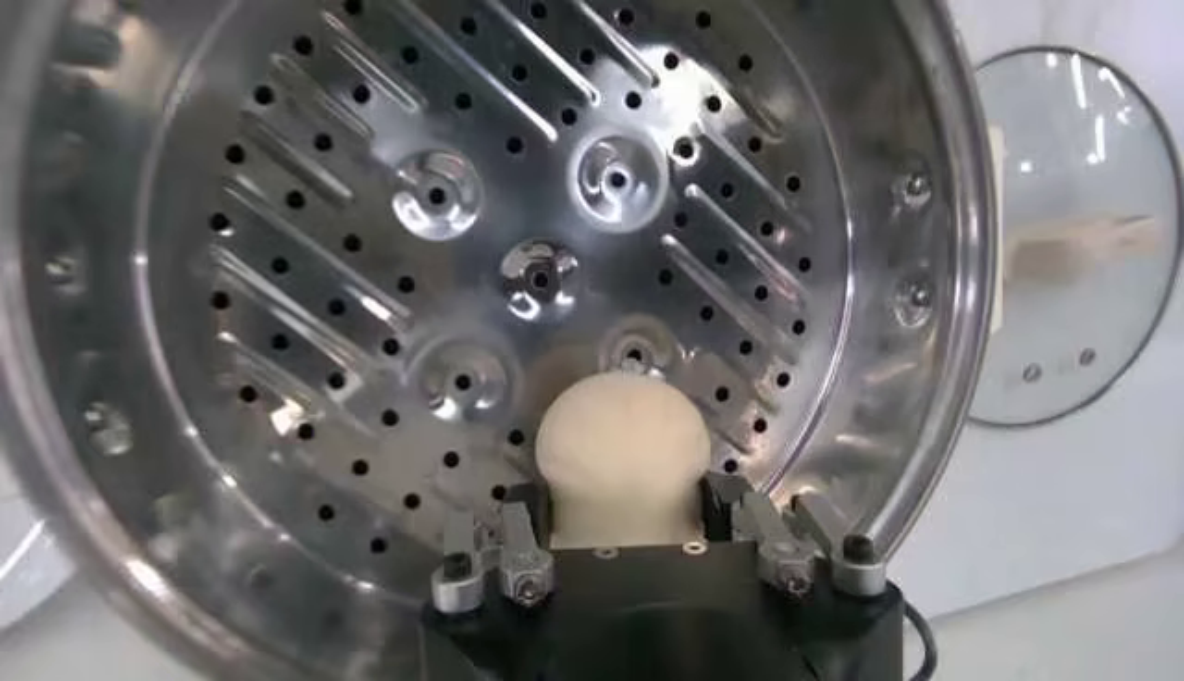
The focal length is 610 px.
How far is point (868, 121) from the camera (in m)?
0.232
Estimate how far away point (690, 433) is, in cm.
23.2
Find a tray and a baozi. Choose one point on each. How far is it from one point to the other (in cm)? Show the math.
Tray: pixel (372, 332), depth ≈ 23.1 cm
Baozi: pixel (620, 450), depth ≈ 22.6 cm
Offset across the image ≈ 10.4 cm
Depth offset = 23.1 − 22.6 = 0.5 cm
Total distance = √(offset across the image² + depth offset²) = √(10.4² + 0.5²) = 10.4 cm
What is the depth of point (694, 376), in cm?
25.6
